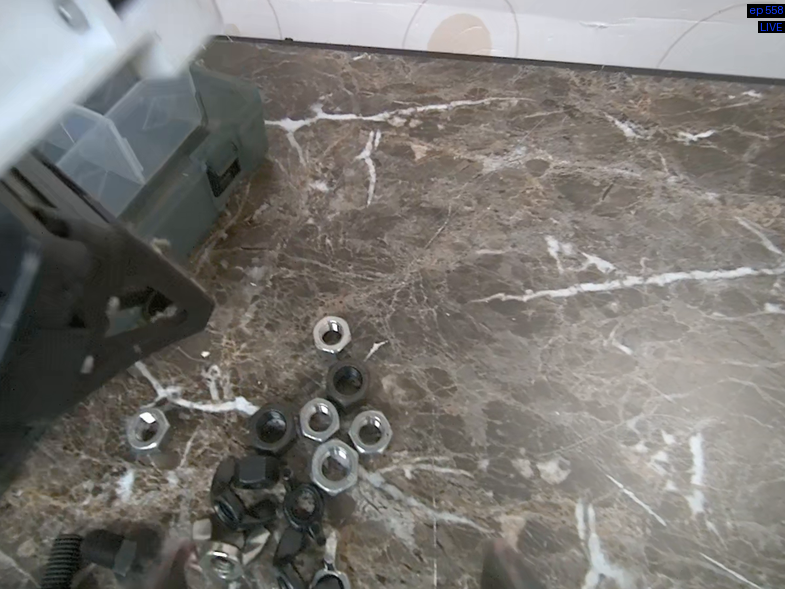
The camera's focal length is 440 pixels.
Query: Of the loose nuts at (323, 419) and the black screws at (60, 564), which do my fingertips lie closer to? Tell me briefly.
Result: the loose nuts
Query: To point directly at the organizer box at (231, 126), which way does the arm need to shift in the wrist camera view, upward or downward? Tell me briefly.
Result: Direction: up.
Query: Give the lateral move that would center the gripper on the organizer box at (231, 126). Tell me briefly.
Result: Looks like 6.9 cm to the left.
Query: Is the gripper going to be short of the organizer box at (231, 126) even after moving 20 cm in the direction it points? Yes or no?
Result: Yes.
